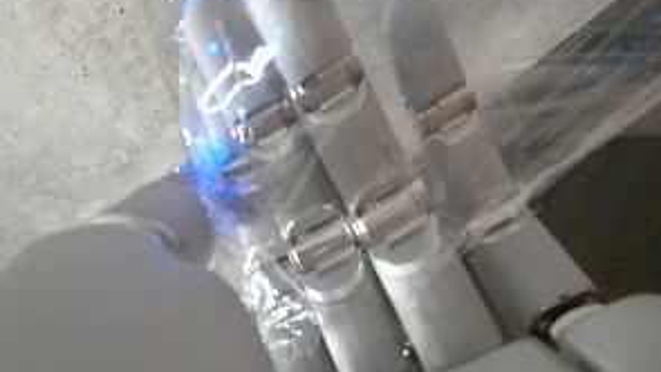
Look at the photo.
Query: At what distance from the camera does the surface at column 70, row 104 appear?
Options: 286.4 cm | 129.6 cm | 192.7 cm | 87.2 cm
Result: 87.2 cm
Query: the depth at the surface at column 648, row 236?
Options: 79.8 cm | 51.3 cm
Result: 51.3 cm
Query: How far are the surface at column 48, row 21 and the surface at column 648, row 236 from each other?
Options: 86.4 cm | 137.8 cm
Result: 86.4 cm
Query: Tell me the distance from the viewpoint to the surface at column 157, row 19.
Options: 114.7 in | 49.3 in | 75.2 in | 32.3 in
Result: 32.3 in
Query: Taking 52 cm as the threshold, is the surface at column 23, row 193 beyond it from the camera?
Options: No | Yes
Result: Yes
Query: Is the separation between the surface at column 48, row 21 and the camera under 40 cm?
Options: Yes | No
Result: No
